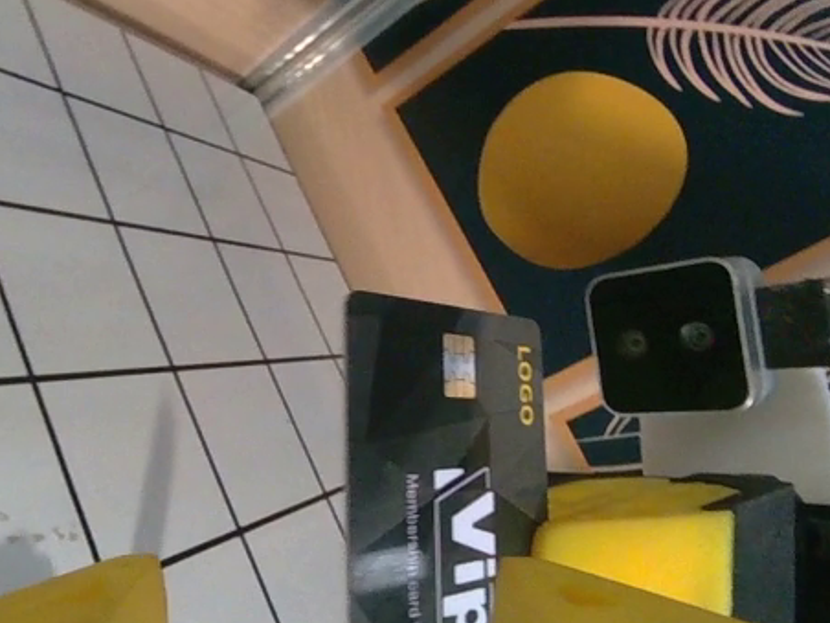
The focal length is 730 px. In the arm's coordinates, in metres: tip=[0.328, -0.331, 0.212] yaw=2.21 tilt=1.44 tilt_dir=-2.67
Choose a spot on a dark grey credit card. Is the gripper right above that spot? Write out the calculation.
Dark grey credit card: at (448, 480)
Spot straight below the gripper: below the picture
Gap right in the picture ≈ 0.021 m
Gap up in the picture ≈ 0.027 m
Picture right, in the arm's axes = (cos(yaw), sin(yaw)) = (cos(2.21), sin(2.21)) = (-0.597, 0.803)
Picture up, in the arm's axes = (-sin(yaw), cos(yaw)) = (-0.803, -0.597)
Move = gap right × picture right + gap up × picture up = 0.021 × (-0.597, 0.803) + 0.027 × (-0.803, -0.597) = (-0.034, 0.001) m
Target = tip + move = (0.328, -0.331) + (-0.034, 0.001) = (0.294, -0.330) m
Length of the move = √((-0.034)² + 0.001²) = 0.034 m
Lined up (within 0.02 m)? 0.034 ≥ 0.02, so no
